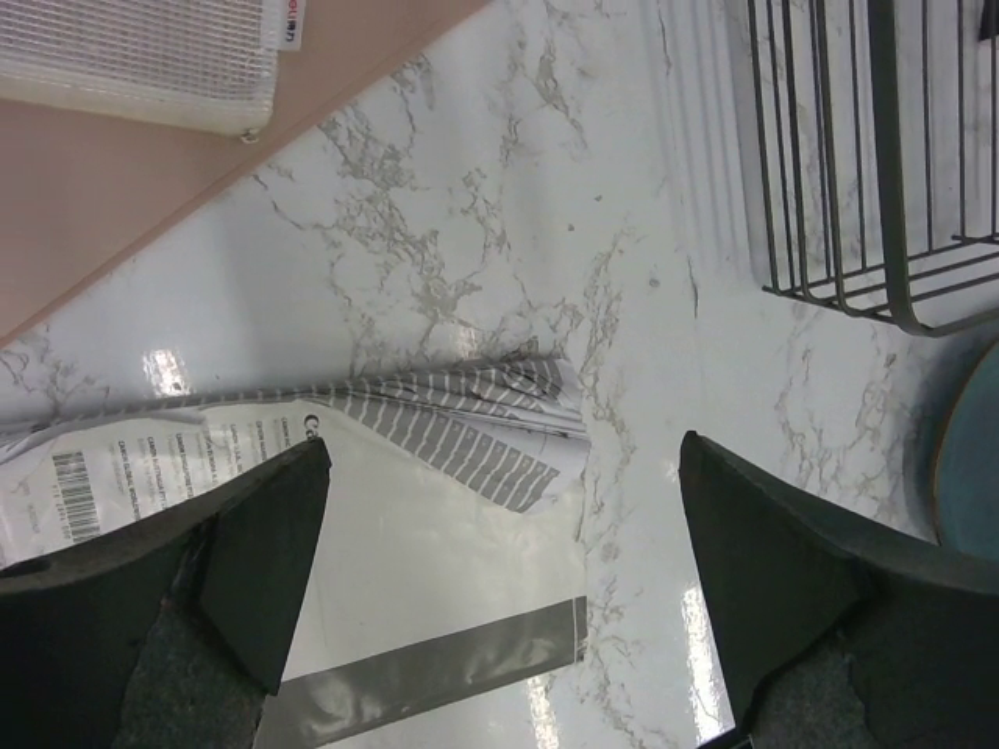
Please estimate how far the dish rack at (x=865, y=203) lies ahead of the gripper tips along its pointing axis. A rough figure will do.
About 26cm
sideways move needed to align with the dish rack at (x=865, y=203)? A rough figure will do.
Right by 23cm
